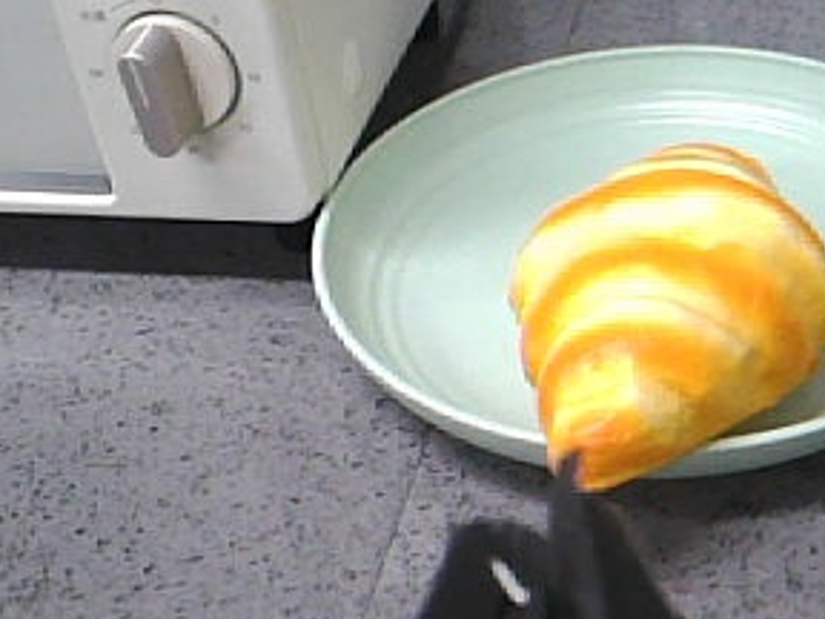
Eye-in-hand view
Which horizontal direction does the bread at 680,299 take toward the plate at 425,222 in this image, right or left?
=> Left.
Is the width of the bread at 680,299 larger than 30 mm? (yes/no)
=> Yes.
